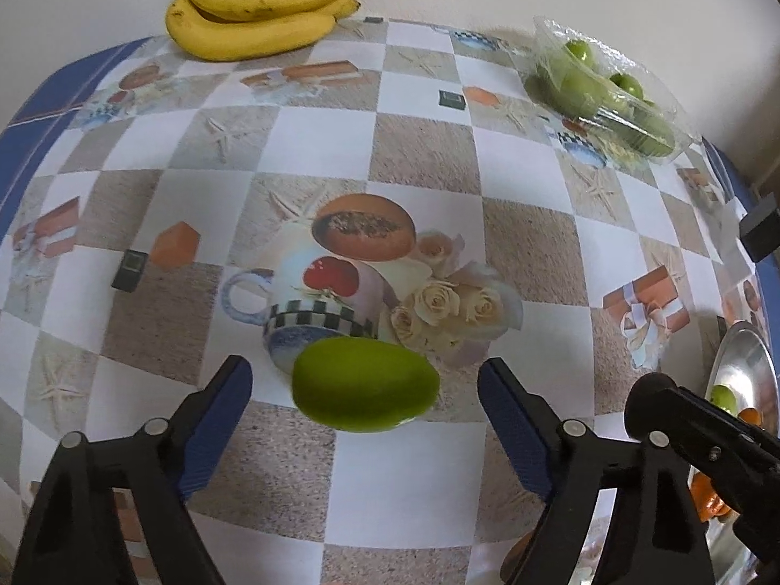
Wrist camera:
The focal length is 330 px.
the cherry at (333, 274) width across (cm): 1.6
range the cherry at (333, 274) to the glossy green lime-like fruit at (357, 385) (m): 0.065
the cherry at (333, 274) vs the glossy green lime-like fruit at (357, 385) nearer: glossy green lime-like fruit
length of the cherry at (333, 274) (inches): 1.0
